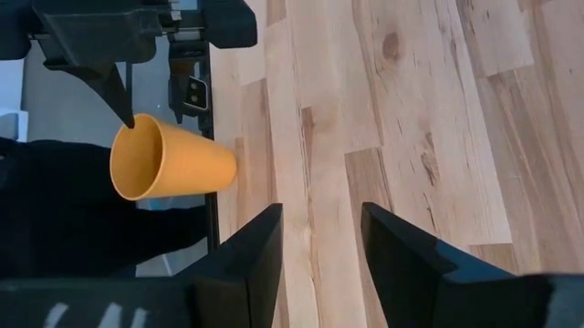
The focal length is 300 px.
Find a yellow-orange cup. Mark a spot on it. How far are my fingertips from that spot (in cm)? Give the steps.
Where the fingertips would meet: pixel (326, 215), depth ≈ 10.9 cm
Yellow-orange cup: pixel (169, 163), depth ≈ 27.6 cm
Forward = object depth - fingertip depth = 27.6 - 10.9 = 16.7 cm
Right of the fingertips ≈ -13.1 cm
Down from the fingertips ≈ -2.0 cm
Straight-line distance = sqrt(forward^2 + right^2 + down^2) = sqrt(16.7^2 + (-13.1)^2 + (-2.0)^2) = 21.3 cm
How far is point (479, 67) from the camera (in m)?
0.269
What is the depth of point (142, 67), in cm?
208.9
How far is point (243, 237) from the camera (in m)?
0.075
